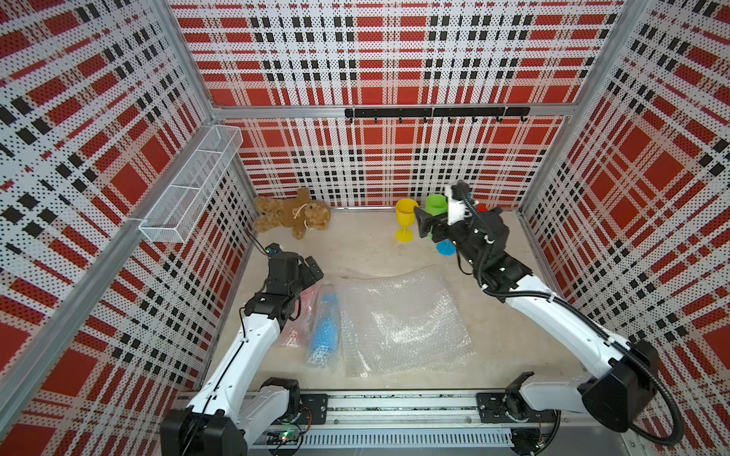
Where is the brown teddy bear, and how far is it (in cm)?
(300, 213), 111.5 cm
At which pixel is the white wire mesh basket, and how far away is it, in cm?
(167, 218), 69.7 cm
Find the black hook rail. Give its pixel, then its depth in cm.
(449, 112), 90.1 cm
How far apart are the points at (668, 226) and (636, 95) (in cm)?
35.4
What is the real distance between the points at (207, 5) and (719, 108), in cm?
117.4
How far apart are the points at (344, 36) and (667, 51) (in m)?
0.783
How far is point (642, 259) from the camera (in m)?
0.712
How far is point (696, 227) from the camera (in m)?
0.588
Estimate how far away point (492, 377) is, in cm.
83.0
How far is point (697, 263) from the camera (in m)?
0.589
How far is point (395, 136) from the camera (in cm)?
102.3
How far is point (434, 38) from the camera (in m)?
0.768
